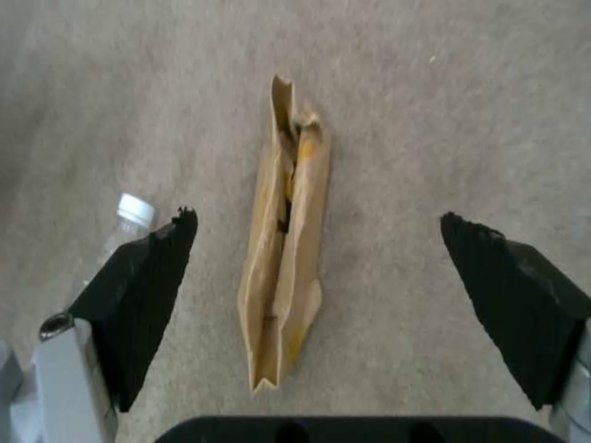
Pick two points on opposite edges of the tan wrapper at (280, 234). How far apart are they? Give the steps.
Real size ~ 6.6 cm
Edge pixels: (250, 230), (321, 241)
Size in pixels = sqrt((321 - 250)**2 + (241 - 230)**2) = 72 px
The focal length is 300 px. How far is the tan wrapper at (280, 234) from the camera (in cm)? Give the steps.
Distance from the camera = focal length * real size / size in pixels = 300 * 6.6 / 72 = 27.5 cm
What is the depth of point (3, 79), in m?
0.41
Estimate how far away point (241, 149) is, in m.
0.32
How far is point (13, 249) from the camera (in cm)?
35.0
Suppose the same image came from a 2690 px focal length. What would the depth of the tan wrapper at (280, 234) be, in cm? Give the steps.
Distance from the camera = focal length * real size / size in pixels = 2690 * 6.6 / 72 = 246.6 cm
